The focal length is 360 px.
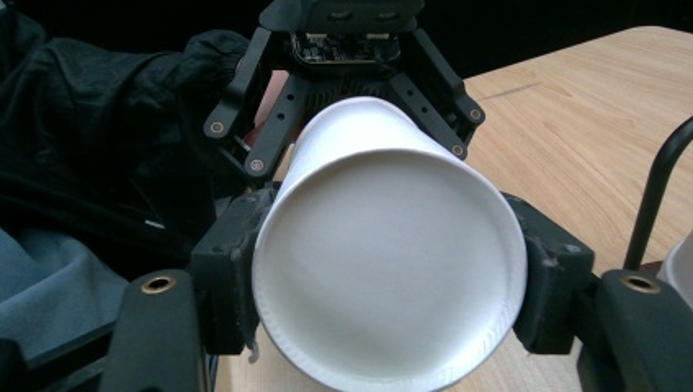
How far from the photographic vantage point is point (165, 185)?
0.335 metres

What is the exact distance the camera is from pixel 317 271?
71mm

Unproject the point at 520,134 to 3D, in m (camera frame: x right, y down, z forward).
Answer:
(0.185, -0.065, 0.374)

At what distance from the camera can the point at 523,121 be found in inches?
15.35

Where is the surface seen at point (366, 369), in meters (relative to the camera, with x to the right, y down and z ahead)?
(0.004, 0.036, 0.074)

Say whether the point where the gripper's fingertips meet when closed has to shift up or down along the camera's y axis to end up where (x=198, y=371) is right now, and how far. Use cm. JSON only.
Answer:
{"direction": "down", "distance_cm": 1.7}

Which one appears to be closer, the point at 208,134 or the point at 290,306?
the point at 290,306

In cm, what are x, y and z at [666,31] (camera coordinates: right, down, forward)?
(42.6, -21.8, 47.0)

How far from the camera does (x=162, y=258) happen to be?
0.333 meters

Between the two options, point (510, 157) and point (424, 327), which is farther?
point (510, 157)

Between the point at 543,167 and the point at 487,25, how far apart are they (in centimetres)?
64.7

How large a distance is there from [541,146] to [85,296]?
396 mm

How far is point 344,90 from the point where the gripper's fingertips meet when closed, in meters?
0.081

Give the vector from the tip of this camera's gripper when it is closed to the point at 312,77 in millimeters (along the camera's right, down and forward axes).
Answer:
(-24, -62, 54)

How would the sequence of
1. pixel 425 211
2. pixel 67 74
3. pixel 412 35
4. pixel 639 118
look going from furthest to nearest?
pixel 639 118
pixel 67 74
pixel 412 35
pixel 425 211

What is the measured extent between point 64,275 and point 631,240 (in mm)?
310

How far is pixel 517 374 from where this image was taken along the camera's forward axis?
200 mm

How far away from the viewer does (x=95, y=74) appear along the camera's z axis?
11.55 inches

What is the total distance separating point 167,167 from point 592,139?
0.400 m

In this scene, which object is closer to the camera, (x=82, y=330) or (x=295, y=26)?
(x=295, y=26)

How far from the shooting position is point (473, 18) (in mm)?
817

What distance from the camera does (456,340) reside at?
0.073 meters

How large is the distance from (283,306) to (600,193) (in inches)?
12.12

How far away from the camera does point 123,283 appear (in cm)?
27.4

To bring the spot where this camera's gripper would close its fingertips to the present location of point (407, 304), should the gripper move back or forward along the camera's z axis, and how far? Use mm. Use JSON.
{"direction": "back", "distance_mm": 40}

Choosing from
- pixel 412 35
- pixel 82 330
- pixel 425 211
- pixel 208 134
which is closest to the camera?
pixel 425 211

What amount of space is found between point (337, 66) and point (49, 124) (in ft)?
0.866
